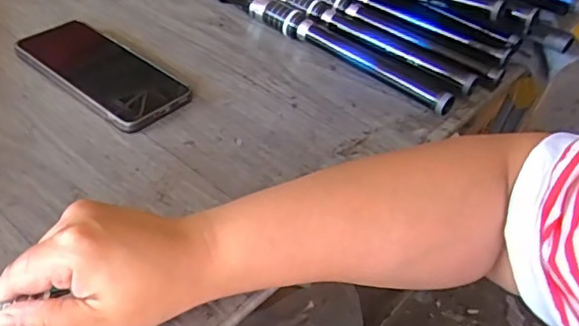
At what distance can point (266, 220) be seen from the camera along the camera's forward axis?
1.015ft

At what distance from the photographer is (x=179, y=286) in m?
0.278

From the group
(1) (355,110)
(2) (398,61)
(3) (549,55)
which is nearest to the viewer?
(1) (355,110)

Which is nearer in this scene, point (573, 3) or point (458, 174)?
point (458, 174)

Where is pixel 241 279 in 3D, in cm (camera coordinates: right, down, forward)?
(-2.7, 6.3, 30.1)

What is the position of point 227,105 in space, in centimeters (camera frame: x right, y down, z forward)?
(-5.4, -4.9, 46.9)

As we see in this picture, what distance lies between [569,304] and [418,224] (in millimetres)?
90

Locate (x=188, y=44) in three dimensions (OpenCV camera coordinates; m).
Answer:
(-0.101, -0.118, 0.537)

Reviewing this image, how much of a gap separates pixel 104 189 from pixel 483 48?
1.314 feet

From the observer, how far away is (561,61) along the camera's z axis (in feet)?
1.947

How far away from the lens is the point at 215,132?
0.436 metres

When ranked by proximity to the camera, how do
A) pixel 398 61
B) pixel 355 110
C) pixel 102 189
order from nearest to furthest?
pixel 102 189 → pixel 355 110 → pixel 398 61

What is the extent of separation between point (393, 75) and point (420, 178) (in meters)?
0.195

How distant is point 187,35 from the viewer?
21.69 inches

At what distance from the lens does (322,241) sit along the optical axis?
317 millimetres

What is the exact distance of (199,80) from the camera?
491 mm

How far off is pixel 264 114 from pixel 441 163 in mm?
164

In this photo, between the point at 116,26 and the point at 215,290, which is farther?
the point at 116,26

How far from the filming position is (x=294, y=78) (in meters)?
0.518

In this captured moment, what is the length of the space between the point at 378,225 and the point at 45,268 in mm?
181

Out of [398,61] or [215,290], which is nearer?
[215,290]

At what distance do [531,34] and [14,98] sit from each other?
492mm

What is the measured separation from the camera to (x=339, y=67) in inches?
21.18
